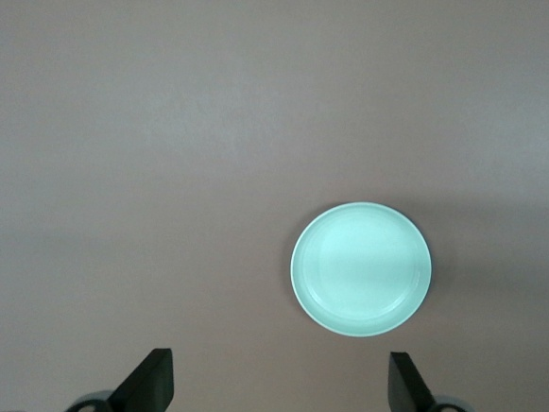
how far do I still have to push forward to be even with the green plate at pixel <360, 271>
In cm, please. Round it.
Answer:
Still 38 cm.
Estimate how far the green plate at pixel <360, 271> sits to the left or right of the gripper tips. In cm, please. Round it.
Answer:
9 cm to the right to line up with the green plate at pixel <360, 271>.
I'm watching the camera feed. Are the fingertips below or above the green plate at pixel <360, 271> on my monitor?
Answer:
In the picture, the fingertips are below the green plate at pixel <360, 271>.
